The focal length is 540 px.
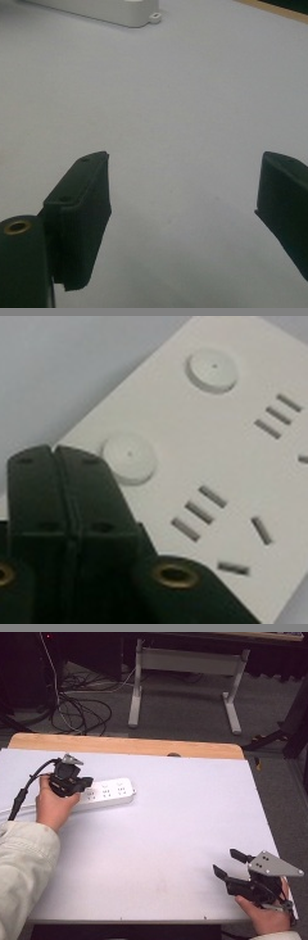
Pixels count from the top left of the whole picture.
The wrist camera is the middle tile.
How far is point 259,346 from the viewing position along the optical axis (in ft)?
0.591

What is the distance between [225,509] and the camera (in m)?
0.144

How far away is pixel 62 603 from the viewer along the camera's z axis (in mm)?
82

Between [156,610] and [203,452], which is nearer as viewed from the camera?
[156,610]

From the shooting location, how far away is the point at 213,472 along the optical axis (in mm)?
149

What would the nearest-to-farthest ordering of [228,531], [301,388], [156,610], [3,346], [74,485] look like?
[156,610]
[74,485]
[228,531]
[301,388]
[3,346]

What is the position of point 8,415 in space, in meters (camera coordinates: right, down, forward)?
(-0.050, -0.019, 0.180)

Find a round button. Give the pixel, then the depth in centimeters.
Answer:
[129,454], 14.2 centimeters

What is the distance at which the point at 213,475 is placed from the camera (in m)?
0.149

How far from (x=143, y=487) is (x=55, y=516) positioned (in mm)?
57

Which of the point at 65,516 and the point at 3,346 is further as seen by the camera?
the point at 3,346

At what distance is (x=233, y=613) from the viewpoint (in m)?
0.072

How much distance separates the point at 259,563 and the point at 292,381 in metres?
0.063

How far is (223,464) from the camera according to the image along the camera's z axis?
15.1cm

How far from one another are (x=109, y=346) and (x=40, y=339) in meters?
0.026

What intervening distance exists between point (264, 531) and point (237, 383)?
48 mm

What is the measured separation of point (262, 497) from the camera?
14.9 cm

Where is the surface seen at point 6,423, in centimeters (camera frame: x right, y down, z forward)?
(-5.0, -1.6, 17.8)
